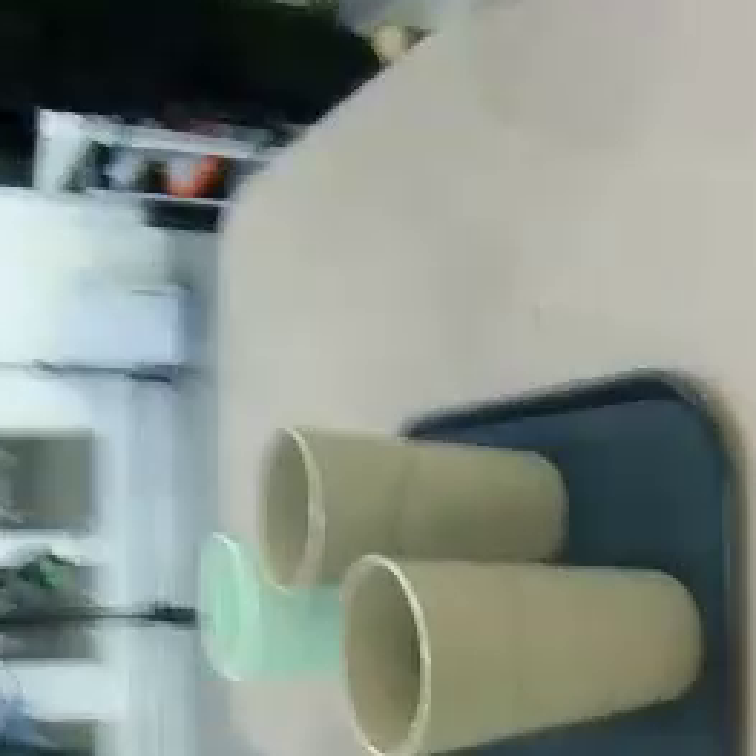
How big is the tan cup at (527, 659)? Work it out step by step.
Physical span ≈ 17.1 cm
Edges: (343, 659), (699, 659)
Span in pixels = 699 - 343 = 356 px
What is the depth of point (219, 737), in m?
3.94
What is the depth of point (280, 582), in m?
0.55
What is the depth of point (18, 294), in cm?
408.9
